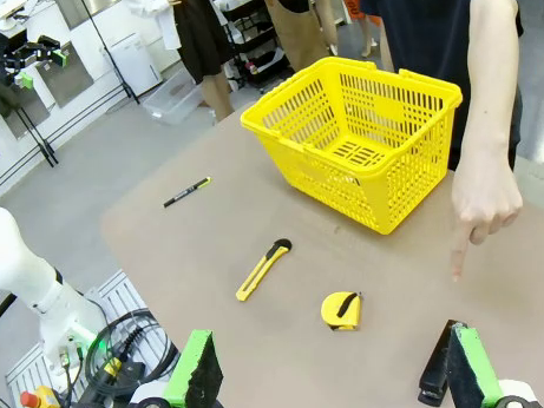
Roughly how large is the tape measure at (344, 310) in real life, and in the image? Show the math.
Real size ≈ 6.1 cm
Edge pixels: (321, 310), (360, 310)
Size in pixels = 360 - 321 = 39 px
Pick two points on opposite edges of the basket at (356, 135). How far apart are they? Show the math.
Real size ≈ 27.2 cm
Edge pixels: (315, 197), (382, 72)
Size in pixels = √((382 - 315)² + (197 - 72)²) = 142 px
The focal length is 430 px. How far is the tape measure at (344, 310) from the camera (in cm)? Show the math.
Distance from the camera = focal length × real size / size in pixels = 430 × 6.1 / 39 = 67.3 cm
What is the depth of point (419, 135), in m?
0.620
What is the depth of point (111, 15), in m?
3.542
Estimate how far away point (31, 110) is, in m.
3.433
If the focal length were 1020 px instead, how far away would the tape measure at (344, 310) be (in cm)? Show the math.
Distance from the camera = focal length × real size / size in pixels = 1020 × 6.1 / 39 = 159.5 cm
